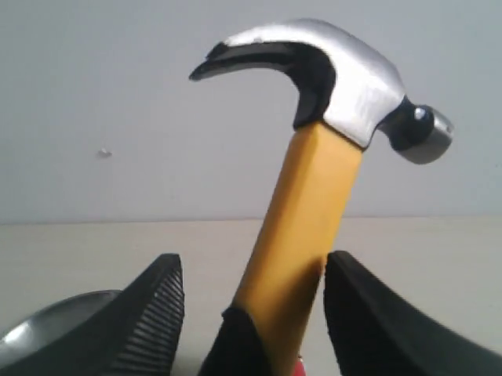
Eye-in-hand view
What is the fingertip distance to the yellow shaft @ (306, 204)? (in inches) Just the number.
1.2
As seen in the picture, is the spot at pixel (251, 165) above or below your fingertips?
above
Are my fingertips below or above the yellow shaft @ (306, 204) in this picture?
below
